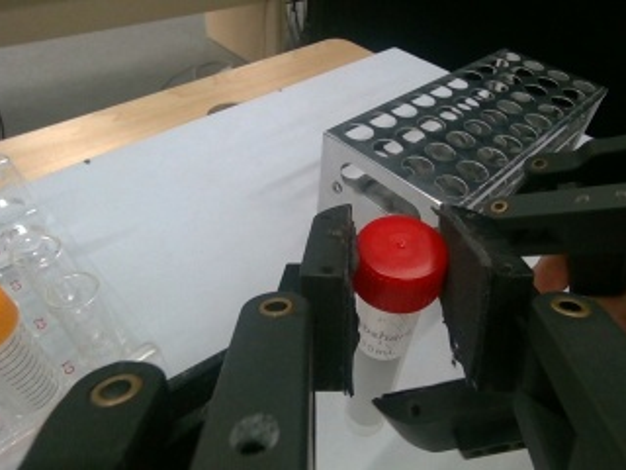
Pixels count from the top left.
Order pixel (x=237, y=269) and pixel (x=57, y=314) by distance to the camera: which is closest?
Pixel (x=57, y=314).

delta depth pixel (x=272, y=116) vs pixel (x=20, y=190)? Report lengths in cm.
About 19.3 cm further away.

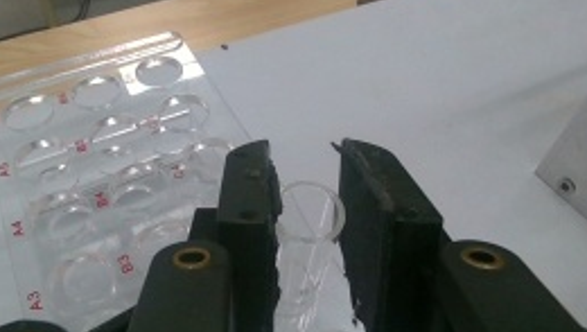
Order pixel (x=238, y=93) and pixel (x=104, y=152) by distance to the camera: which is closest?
Pixel (x=104, y=152).

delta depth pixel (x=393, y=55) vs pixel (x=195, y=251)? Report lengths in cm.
About 24.3 cm further away.

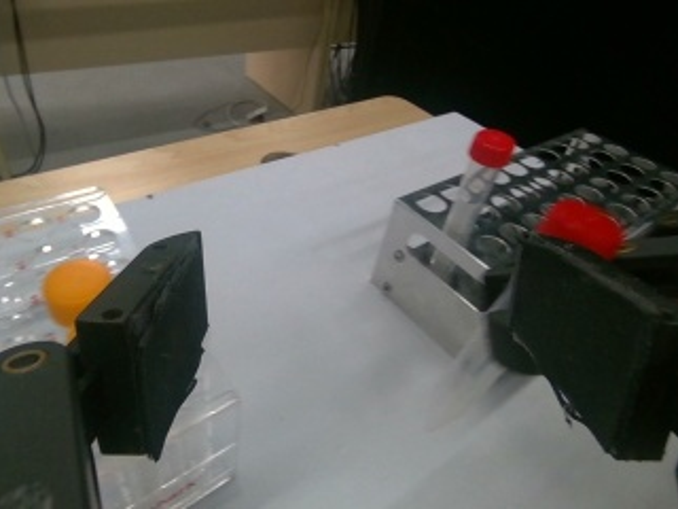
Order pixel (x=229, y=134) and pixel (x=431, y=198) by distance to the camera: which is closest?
Pixel (x=431, y=198).

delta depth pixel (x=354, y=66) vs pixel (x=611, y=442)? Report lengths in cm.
About 138.8 cm further away.

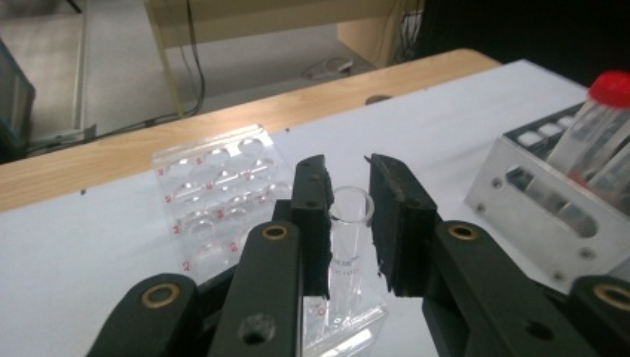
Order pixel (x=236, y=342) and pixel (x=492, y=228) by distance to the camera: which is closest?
Pixel (x=236, y=342).

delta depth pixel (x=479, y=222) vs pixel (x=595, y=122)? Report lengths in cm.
About 8.4 cm further away.

